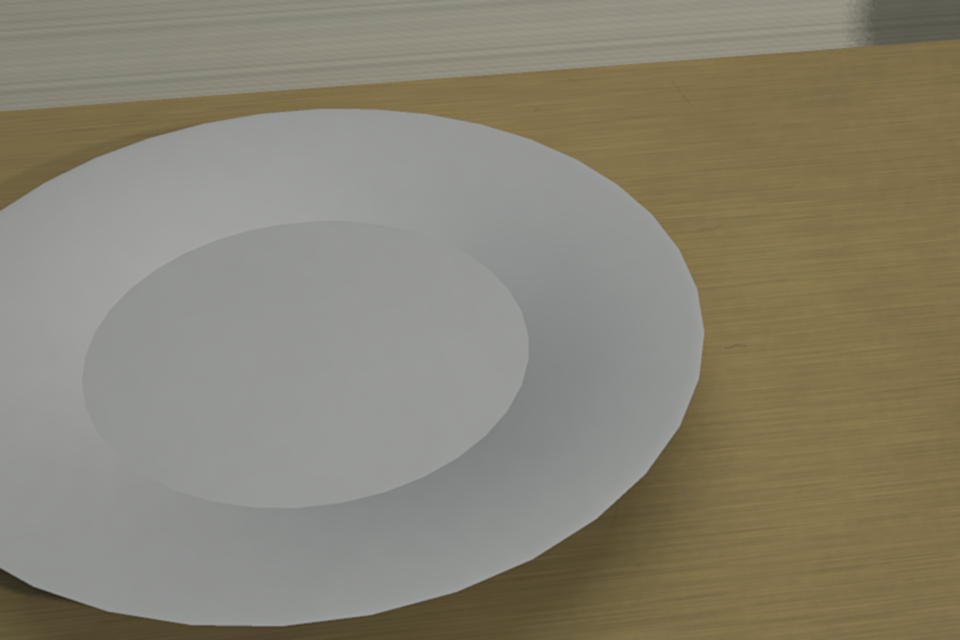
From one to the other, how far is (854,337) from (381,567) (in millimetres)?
146

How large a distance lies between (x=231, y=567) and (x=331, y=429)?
0.052 meters

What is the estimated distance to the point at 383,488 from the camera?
11.72 inches

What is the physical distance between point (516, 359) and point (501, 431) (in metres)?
0.028

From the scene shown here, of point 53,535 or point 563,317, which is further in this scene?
point 563,317

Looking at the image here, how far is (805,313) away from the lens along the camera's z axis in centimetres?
35.1

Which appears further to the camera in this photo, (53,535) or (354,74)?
(354,74)

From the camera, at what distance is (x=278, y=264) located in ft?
1.196

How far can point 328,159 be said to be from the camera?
0.392 meters

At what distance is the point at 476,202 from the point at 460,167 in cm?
1.5

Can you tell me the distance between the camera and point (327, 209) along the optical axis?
1.255 feet

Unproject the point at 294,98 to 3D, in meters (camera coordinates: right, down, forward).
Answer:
(-0.062, -0.074, 0.444)

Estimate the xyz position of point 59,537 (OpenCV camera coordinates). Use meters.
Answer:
(-0.087, 0.045, 0.275)

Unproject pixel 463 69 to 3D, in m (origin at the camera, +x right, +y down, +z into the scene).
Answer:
(-0.008, -0.115, 0.609)

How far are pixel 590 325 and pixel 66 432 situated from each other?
0.420ft

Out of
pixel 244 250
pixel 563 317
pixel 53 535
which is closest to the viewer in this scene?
pixel 53 535

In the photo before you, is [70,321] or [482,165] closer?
[70,321]

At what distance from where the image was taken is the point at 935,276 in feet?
1.191

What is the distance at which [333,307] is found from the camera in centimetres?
34.9

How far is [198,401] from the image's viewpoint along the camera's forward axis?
0.321 meters

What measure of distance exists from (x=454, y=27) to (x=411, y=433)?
32.5cm

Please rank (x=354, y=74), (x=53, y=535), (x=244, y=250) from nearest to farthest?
(x=53, y=535)
(x=244, y=250)
(x=354, y=74)

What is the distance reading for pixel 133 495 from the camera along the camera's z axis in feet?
0.960
